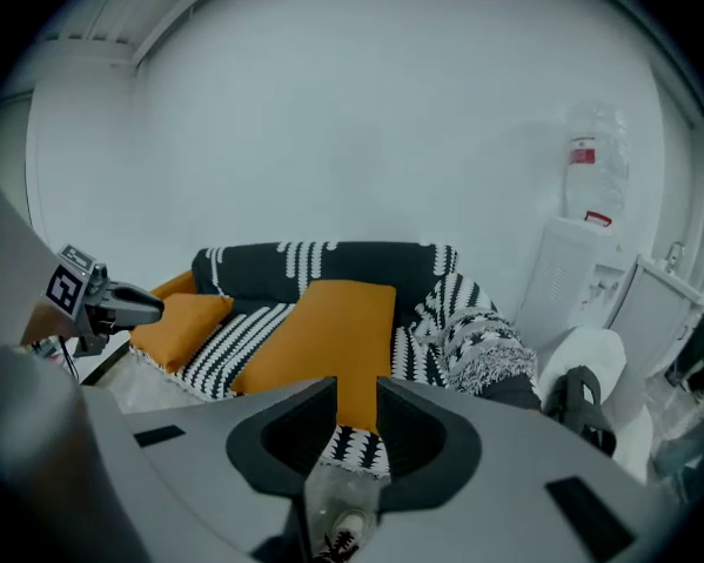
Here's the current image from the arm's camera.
Does point (451, 247) lie beyond 50 cm of the camera? Answer yes or no. -> yes
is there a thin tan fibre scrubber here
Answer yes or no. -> no
Where in the image do you see a large cushion, and how far from the camera (in cm)? -> (324, 334), 44.4 cm
